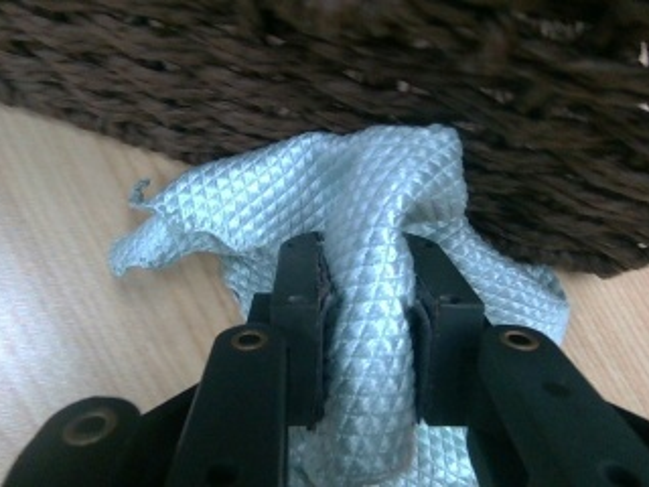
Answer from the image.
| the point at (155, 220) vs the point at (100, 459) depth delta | 4 cm |
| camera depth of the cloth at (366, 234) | 8 cm |
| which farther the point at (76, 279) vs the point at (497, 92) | The point at (76, 279) |
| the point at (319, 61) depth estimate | 8 cm |
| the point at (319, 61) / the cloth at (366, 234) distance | 3 cm |
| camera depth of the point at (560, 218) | 10 cm |
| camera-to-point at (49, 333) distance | 11 cm |
